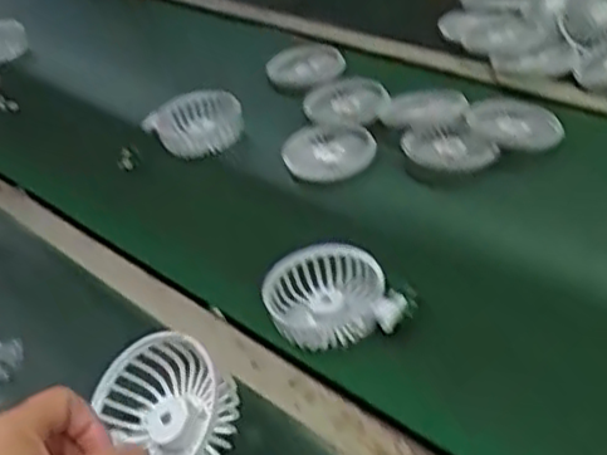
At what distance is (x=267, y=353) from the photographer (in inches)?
24.43

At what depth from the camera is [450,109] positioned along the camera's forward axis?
84.3 cm

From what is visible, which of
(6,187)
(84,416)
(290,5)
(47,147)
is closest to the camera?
(84,416)

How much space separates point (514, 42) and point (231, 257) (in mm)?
412

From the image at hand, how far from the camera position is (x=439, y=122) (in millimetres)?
825

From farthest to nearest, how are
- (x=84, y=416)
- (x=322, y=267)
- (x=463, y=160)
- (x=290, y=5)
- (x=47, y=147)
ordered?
(x=290, y=5), (x=47, y=147), (x=463, y=160), (x=322, y=267), (x=84, y=416)

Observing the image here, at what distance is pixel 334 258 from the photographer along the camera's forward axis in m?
0.668

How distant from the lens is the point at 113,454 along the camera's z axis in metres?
0.429

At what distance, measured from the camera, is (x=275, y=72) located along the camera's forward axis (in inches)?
39.42

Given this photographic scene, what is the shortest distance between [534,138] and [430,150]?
99 mm

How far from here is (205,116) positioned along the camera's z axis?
0.947 metres

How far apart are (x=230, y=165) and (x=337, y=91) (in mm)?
152

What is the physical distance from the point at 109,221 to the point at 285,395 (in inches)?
18.04

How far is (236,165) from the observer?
0.917 m

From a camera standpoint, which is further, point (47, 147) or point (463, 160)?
point (47, 147)

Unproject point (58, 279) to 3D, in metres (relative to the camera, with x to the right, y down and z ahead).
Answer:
(-0.217, 0.046, 0.741)

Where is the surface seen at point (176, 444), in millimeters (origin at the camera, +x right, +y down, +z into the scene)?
(-70, 120, 462)

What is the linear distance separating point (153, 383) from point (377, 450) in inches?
5.86

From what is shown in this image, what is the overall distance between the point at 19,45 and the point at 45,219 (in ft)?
1.704

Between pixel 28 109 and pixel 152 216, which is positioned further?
pixel 28 109

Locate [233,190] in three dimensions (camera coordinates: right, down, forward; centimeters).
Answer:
(-7.9, -4.2, 93.9)

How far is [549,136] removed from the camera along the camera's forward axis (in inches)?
30.37
